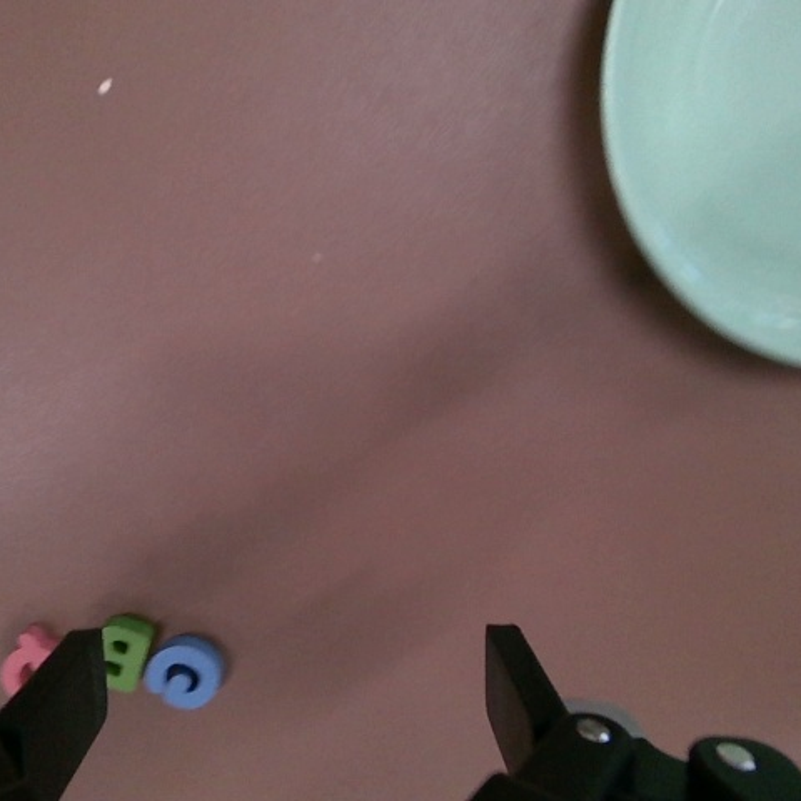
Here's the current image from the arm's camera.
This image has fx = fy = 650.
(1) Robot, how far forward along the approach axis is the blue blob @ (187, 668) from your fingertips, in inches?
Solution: 4.4
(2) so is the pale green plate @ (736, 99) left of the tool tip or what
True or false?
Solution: False.
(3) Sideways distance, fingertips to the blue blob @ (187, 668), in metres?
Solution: left by 0.054
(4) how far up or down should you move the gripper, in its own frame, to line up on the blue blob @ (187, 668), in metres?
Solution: down by 0.070
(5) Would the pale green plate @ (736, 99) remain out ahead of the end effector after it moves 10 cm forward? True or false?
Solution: False.
